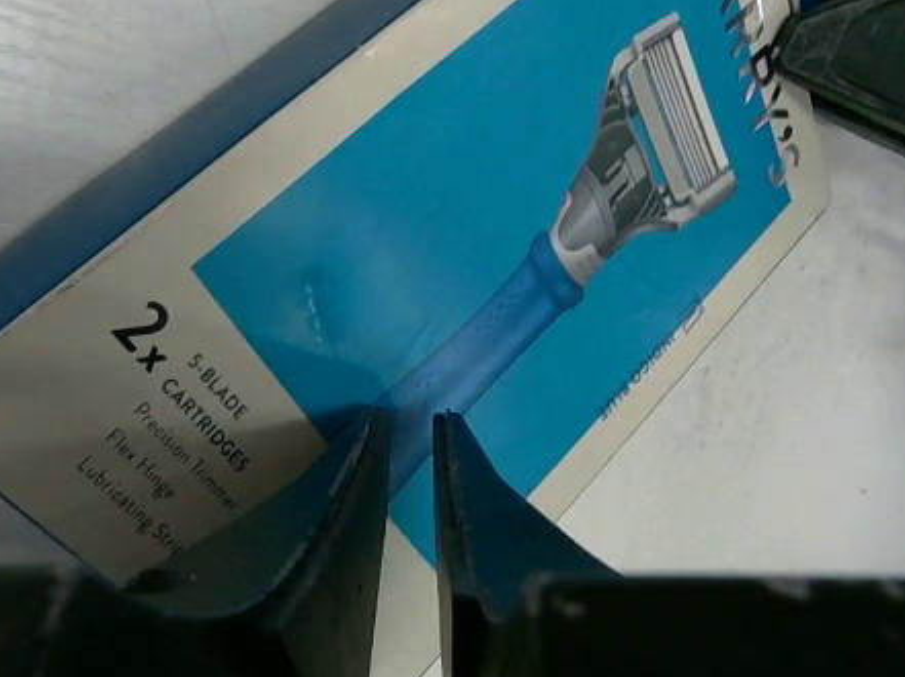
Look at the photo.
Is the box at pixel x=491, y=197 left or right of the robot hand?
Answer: Right.
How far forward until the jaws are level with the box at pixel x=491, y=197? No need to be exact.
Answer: Roughly 3 centimeters.
